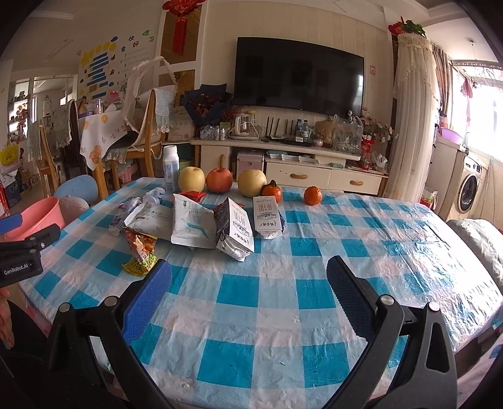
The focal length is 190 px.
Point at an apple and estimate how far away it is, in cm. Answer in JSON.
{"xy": [191, 179], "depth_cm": 50.3}
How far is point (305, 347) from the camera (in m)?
0.174
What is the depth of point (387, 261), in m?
0.301
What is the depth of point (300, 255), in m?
0.330
